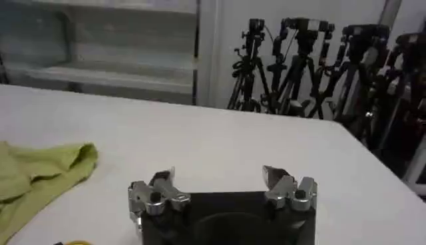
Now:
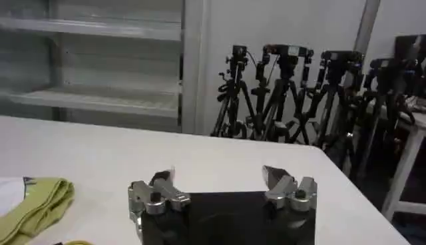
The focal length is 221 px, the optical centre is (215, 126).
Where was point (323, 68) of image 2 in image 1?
[344, 44]
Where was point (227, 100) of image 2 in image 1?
[242, 76]
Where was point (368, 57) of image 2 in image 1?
[394, 33]
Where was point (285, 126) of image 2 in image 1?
[300, 105]
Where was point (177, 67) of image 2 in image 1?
[191, 43]
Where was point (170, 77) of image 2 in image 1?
[185, 53]
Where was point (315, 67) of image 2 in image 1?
[335, 43]
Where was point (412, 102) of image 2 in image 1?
out of view
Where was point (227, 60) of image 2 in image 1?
[243, 35]
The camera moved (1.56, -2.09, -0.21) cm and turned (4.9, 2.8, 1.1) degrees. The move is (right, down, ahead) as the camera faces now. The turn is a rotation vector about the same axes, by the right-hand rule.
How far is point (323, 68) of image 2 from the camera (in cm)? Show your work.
Same point in image 1: (344, 44)
Lens distortion: small
Without the rotation = (344, 44) rotated by (-4.9, -2.8, -1.1) degrees = (325, 65)
Disparity in y = 65 - 68 = -3 px, too small to triangulate
Depth: about 130.0 cm
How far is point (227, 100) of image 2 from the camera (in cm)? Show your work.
Same point in image 1: (242, 76)
Lens distortion: small
Without the rotation = (242, 76) rotated by (-4.9, -2.8, -1.1) degrees = (230, 95)
Disparity in y = 95 - 100 = -5 px, too small to triangulate
Depth: about 115.0 cm
